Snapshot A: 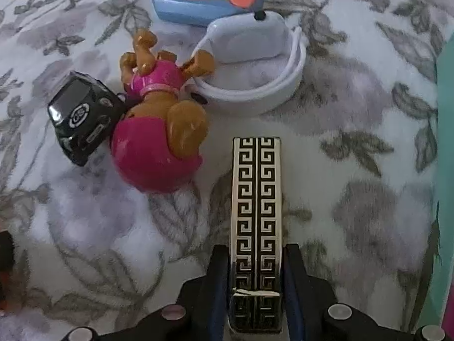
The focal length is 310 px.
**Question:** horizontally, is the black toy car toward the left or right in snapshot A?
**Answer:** left

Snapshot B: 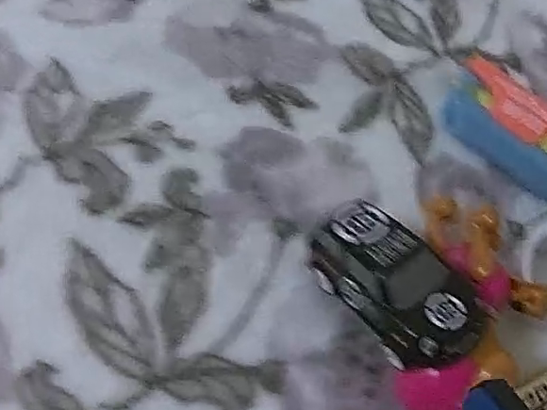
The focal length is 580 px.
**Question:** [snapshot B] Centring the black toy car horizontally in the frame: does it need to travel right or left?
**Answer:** left

